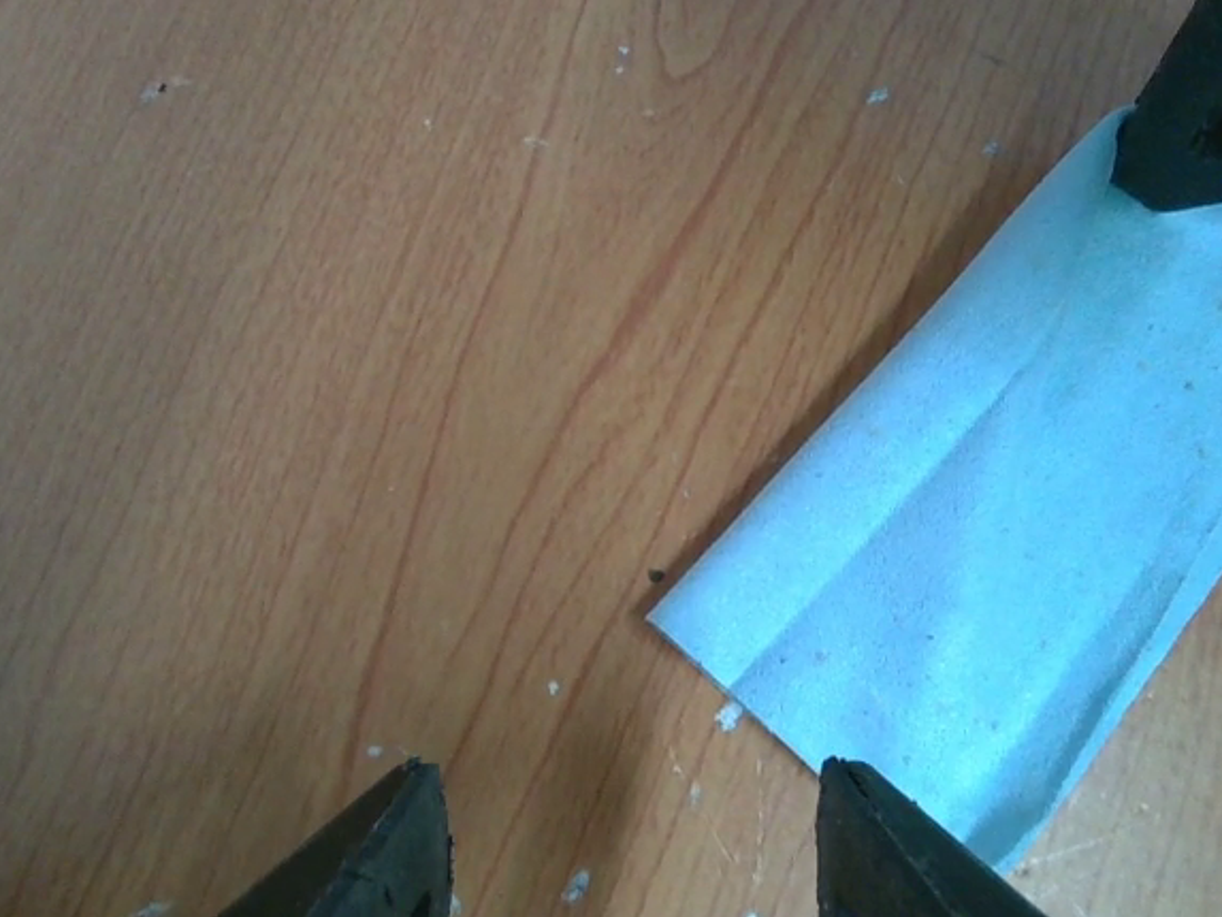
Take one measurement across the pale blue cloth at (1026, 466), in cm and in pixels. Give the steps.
True size ≈ 6.7 cm
Endpoints: (897, 349), (1190, 616)
Apparent size = √((1190 - 897)² + (616 - 349)²) = 396 px
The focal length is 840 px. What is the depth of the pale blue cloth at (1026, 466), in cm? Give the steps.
Distance from the camera = focal length · true size / apparent size = 840 · 6.7 / 396 = 14.2 cm
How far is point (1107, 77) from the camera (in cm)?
15.9
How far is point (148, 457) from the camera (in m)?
0.133
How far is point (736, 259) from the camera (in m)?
0.146
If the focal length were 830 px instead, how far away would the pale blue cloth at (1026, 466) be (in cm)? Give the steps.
Distance from the camera = focal length · true size / apparent size = 830 · 6.7 / 396 = 14.0 cm
